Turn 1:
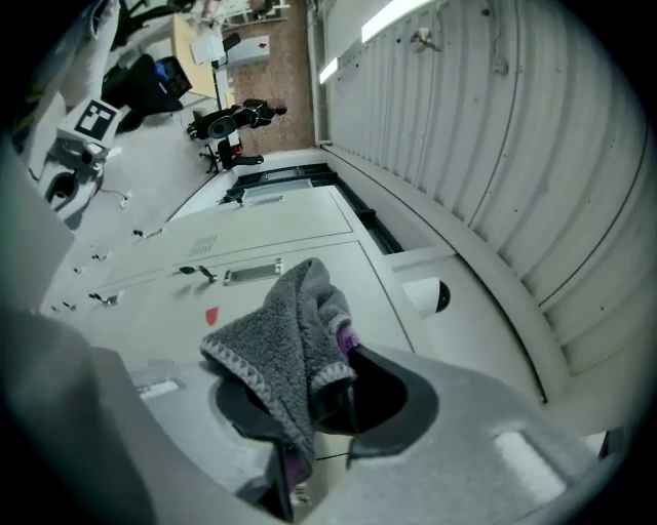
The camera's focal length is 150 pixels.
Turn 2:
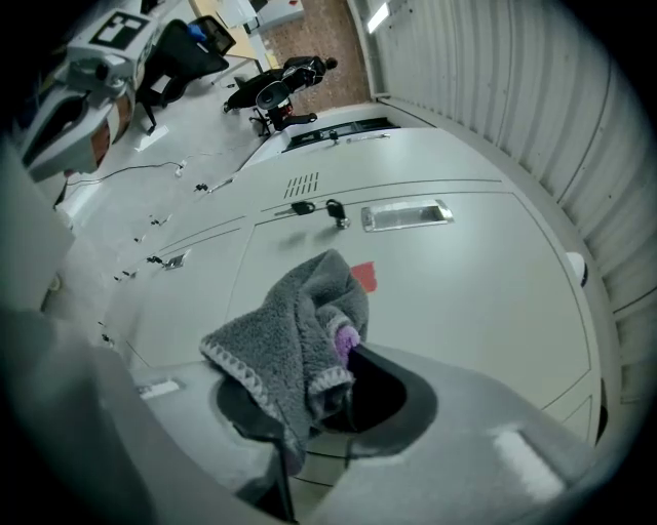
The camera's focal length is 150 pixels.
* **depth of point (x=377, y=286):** 0.4 feet
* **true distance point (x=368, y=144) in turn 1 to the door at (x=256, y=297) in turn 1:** 9.3 feet
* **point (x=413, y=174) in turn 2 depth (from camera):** 0.7 feet
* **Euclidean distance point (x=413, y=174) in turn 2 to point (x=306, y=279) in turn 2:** 0.7 feet
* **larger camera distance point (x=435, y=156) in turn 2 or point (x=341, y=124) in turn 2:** point (x=341, y=124) in turn 2
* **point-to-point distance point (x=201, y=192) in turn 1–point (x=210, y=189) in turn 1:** 0.8 feet
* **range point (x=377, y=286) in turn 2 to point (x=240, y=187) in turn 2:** 1.3 feet
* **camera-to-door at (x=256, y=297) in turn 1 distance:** 0.7 feet
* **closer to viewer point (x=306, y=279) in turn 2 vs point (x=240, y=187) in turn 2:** point (x=306, y=279) in turn 2
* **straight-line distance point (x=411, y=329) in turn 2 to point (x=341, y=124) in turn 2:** 13.5 feet
